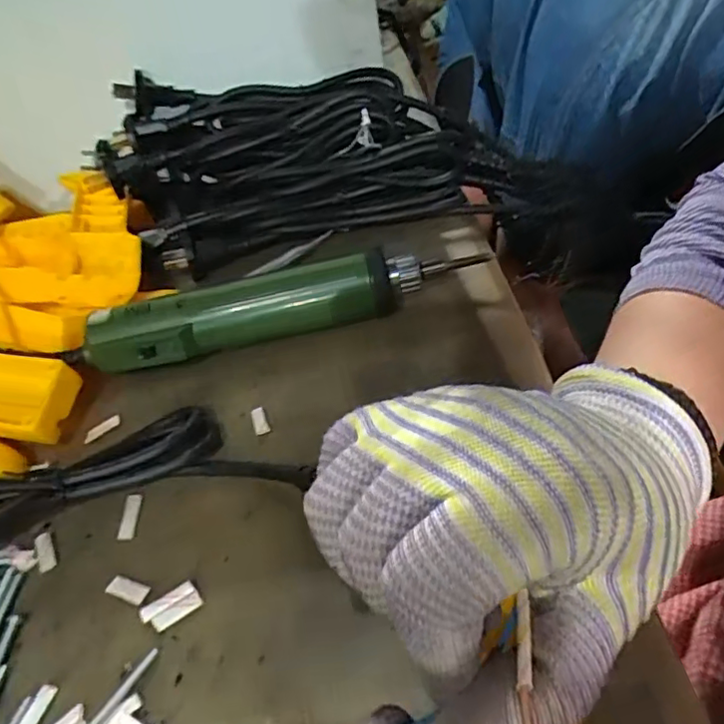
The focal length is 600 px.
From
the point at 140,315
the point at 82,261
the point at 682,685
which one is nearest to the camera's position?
the point at 682,685

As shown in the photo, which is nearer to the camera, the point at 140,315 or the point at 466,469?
the point at 466,469

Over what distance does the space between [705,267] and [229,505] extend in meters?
0.251

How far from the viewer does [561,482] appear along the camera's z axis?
0.144m

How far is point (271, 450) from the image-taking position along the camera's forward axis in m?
0.321

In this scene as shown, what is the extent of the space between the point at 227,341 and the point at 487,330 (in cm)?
15.7

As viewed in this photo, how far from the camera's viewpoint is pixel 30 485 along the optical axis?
291 millimetres

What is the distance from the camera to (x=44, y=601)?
275mm

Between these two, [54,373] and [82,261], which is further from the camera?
[82,261]

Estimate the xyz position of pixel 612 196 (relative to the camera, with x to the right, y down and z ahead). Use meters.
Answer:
(0.265, -0.175, 0.637)

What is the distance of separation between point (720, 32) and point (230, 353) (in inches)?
24.29

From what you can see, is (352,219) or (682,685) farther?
(352,219)

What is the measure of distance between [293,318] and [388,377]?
0.068 meters

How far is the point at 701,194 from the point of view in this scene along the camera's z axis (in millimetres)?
320

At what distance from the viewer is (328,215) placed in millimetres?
450

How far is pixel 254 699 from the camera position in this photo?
0.231 meters

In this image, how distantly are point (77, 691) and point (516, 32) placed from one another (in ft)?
2.737

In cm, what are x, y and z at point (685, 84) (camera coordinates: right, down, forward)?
(33.5, -28.7, 62.3)

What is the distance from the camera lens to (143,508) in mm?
304

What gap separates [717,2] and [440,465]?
2.343ft

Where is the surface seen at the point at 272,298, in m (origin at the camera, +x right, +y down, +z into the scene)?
(-0.054, -0.038, 0.362)

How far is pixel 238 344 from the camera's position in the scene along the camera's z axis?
37.1cm

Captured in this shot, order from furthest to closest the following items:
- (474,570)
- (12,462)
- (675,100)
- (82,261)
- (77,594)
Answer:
(675,100) → (82,261) → (12,462) → (77,594) → (474,570)
